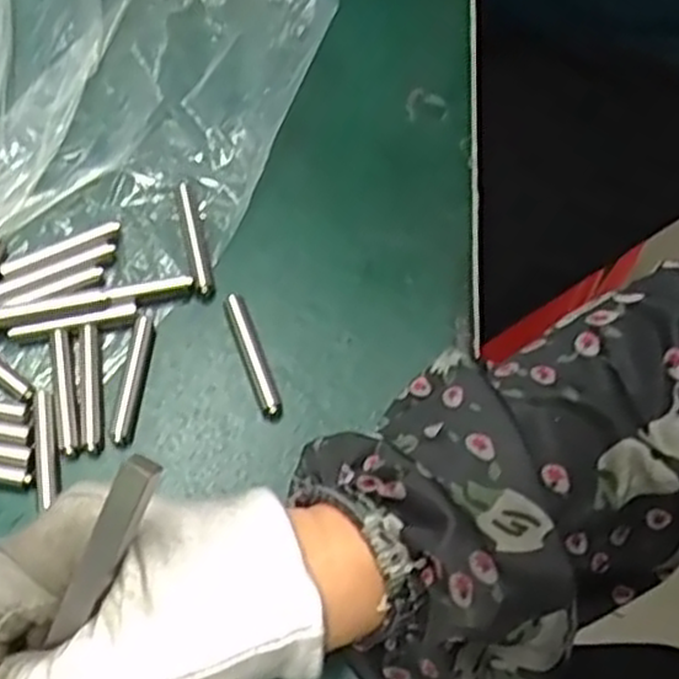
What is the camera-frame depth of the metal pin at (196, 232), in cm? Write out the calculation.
Opposite edges: (185, 182), (207, 297)
Actual size across the line of sight ≈ 4.5 cm
Size in pixels = √((207 − 185)² + (297 − 182)²) = 117 px
Focal length ≈ 860 px
Depth = focal length × actual size / size in pixels = 860 × 4.5 / 117 = 33.1 cm
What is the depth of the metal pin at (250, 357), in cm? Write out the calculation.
Opposite edges: (230, 294), (276, 420)
Actual size across the line of sight ≈ 4.9 cm
Size in pixels = √((276 − 230)² + (420 − 294)²) = 134 px
Depth = focal length × actual size / size in pixels = 860 × 4.9 / 134 = 31.4 cm
